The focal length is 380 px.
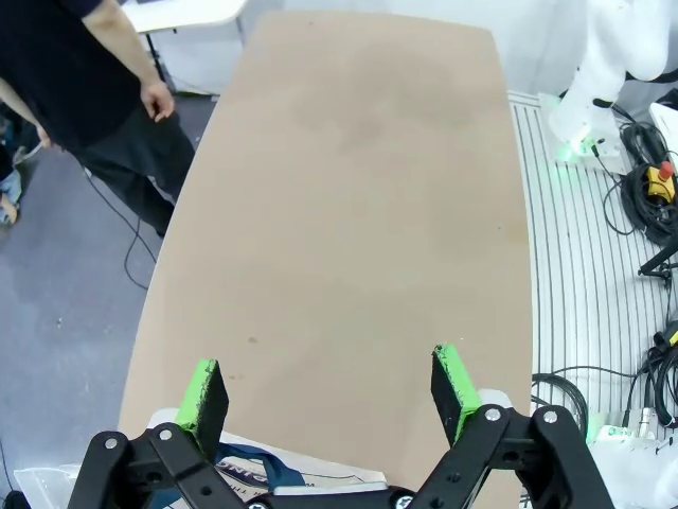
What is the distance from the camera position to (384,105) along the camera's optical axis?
0.71 metres

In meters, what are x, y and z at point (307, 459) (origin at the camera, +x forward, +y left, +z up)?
(0.473, 0.055, -0.253)

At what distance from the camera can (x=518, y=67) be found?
1066 millimetres

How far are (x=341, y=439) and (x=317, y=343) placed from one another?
0.460 ft

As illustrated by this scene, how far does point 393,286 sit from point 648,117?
3.192ft

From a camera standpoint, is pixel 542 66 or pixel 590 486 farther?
pixel 542 66

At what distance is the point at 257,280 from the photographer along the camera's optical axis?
0.57 m

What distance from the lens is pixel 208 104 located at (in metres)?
1.64

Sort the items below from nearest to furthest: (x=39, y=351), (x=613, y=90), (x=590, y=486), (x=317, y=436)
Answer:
(x=590, y=486) < (x=317, y=436) < (x=613, y=90) < (x=39, y=351)

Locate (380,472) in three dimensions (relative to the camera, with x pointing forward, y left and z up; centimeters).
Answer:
(46.7, -4.4, -27.0)

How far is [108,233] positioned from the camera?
4.910ft

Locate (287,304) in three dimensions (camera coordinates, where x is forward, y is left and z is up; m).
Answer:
(0.556, 0.089, -0.048)

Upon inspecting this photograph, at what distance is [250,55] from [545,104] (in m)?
0.75

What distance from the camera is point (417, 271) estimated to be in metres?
0.57

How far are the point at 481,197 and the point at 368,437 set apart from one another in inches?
16.98

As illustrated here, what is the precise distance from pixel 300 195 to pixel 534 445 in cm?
58.0

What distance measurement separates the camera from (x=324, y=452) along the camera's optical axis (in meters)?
0.48

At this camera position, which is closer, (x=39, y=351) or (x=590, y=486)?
(x=590, y=486)

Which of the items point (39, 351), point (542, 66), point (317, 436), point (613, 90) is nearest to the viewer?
point (317, 436)

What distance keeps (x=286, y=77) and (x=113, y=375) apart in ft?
4.09

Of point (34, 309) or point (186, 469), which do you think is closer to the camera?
point (186, 469)

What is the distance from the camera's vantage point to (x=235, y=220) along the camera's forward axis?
61.0cm

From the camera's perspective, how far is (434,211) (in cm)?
61.5
